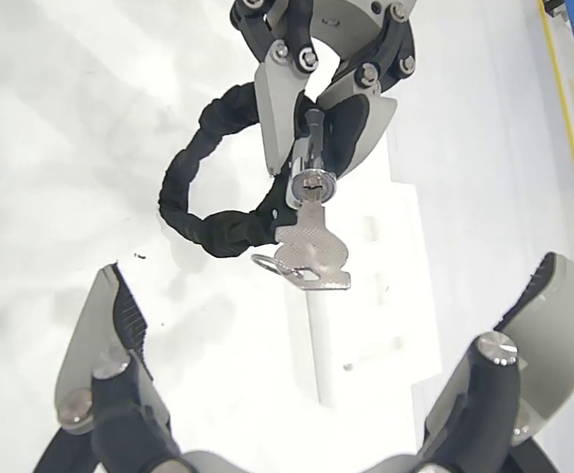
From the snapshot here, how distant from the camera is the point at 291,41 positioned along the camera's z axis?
151 millimetres

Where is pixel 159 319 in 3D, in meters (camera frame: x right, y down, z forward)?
(-0.142, 0.092, 0.399)

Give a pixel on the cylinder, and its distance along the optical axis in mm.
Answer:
[311, 185], 157 mm

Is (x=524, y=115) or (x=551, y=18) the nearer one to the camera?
(x=524, y=115)

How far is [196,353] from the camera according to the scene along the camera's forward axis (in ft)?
1.347

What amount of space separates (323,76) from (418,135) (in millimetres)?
1266

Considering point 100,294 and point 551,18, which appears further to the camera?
point 551,18

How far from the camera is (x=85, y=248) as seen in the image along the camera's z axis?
0.376m

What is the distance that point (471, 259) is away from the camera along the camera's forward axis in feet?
5.571

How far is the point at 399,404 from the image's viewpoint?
533 millimetres

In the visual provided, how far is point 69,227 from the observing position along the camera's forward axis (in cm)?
37.2

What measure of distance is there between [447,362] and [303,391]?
1.263m

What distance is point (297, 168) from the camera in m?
0.161

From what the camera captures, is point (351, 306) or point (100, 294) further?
point (351, 306)

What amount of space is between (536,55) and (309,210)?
3.358 metres

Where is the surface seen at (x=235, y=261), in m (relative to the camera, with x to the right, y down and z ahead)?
(-0.066, 0.032, 0.448)

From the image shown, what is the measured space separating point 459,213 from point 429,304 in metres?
1.352

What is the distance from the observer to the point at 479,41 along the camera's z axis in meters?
2.129
